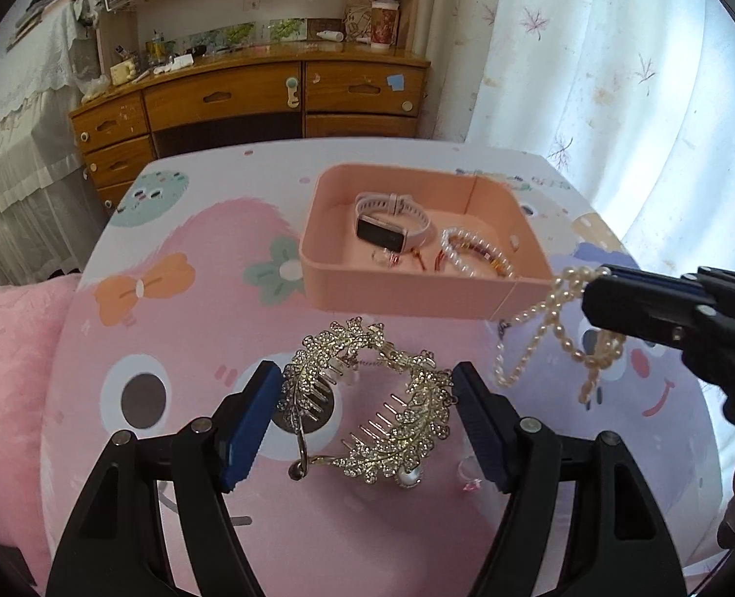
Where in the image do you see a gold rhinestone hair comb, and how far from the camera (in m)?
(371, 400), 0.175 m

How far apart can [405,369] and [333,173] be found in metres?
0.188

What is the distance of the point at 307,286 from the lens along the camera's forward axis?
7.78 inches

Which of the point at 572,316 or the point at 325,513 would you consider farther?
the point at 572,316

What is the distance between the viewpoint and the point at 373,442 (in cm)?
11.7

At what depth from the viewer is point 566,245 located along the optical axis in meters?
0.286

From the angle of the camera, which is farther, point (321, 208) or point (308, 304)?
point (321, 208)

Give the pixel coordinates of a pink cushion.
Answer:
(19, 366)

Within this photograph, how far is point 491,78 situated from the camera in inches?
16.01

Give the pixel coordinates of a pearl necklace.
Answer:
(560,331)

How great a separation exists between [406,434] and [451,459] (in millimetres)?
69

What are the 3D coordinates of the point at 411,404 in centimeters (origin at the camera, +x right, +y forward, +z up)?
(1.8, 11.8, -4.4)

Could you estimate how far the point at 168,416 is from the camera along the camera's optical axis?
151mm

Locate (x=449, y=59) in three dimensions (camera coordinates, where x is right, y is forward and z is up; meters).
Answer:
(0.206, 0.547, 0.587)

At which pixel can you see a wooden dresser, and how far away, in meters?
(258, 103), 0.664 meters

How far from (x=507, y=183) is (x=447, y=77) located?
1.489 ft

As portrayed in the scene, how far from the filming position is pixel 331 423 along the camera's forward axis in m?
0.165

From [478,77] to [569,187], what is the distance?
0.938 feet

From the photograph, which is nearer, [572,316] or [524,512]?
[524,512]

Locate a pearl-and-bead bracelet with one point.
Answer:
[478, 251]

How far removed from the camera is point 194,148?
2.416 ft

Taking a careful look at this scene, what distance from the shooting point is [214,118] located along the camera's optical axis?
2.195 feet

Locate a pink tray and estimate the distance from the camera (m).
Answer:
[405, 288], 0.188 m
